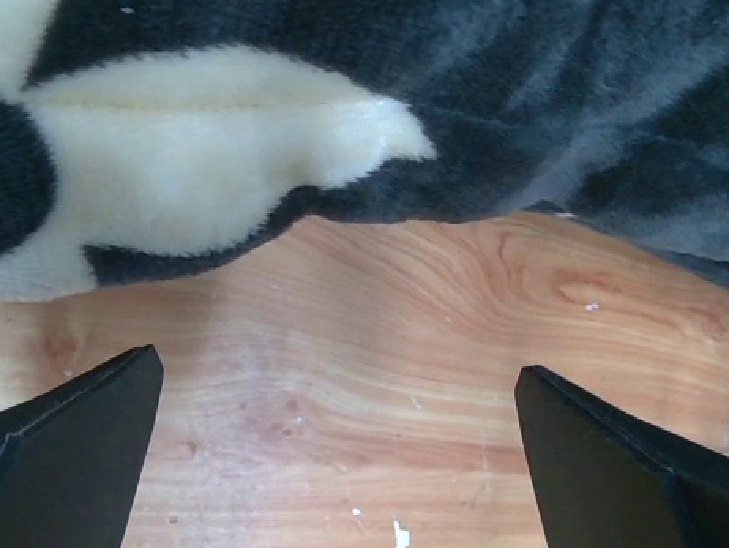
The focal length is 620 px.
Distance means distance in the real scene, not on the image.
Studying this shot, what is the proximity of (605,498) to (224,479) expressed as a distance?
0.175 metres

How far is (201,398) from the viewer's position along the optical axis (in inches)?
9.29

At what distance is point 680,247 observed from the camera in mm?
196

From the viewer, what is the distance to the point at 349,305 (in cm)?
26.8

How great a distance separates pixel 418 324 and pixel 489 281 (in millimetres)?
46

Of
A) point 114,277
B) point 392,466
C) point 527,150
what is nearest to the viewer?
point 114,277

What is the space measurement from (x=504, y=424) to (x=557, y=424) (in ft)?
0.643

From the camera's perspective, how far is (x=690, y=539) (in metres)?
0.076

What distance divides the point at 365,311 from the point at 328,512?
88 mm

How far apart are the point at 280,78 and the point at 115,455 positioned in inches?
3.10

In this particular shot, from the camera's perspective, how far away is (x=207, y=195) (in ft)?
0.357

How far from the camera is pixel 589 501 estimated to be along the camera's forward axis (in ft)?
0.346

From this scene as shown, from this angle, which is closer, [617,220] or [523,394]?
[523,394]

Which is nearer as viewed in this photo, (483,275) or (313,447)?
(313,447)

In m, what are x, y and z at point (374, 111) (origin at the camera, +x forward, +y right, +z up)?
(0.116, 0.002, 0.030)

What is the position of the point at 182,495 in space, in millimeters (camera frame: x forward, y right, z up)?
(232, -70, -85)

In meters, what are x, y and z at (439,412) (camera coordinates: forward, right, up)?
(0.291, 0.035, -0.066)

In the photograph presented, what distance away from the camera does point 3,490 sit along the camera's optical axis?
0.258 feet

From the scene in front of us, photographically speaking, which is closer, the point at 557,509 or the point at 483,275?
the point at 557,509

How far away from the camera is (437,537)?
0.290 meters

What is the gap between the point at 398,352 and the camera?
0.919 ft

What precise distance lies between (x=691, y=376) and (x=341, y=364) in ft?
0.797

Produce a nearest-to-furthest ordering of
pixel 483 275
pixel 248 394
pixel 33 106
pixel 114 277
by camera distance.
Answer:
1. pixel 33 106
2. pixel 114 277
3. pixel 248 394
4. pixel 483 275
